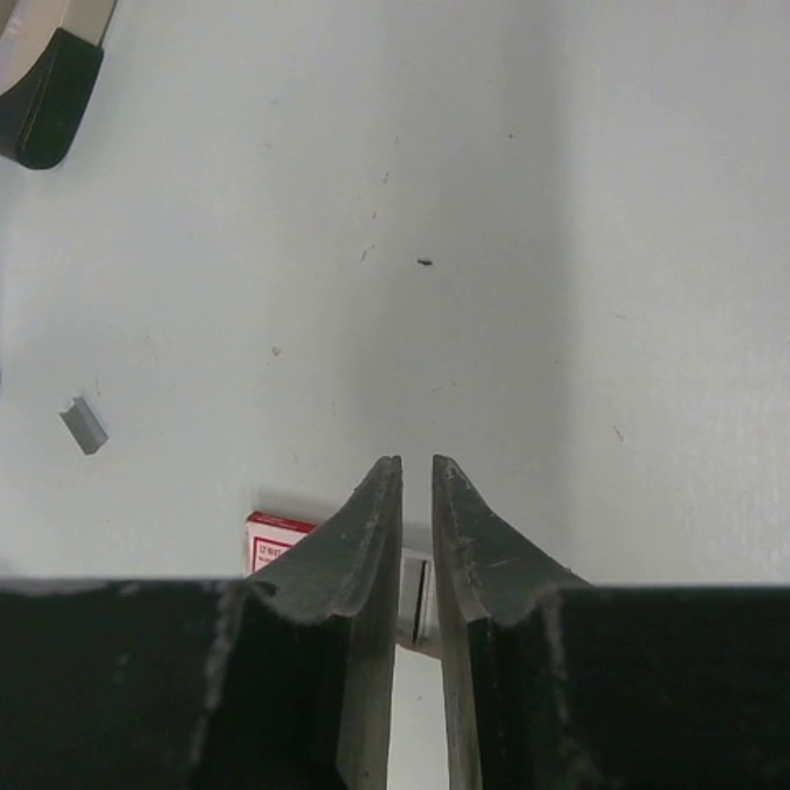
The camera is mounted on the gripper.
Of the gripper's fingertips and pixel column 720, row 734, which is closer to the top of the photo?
the gripper's fingertips
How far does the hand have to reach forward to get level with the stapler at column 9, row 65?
219 millimetres
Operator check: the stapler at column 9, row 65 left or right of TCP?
left
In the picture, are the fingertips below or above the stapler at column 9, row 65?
below
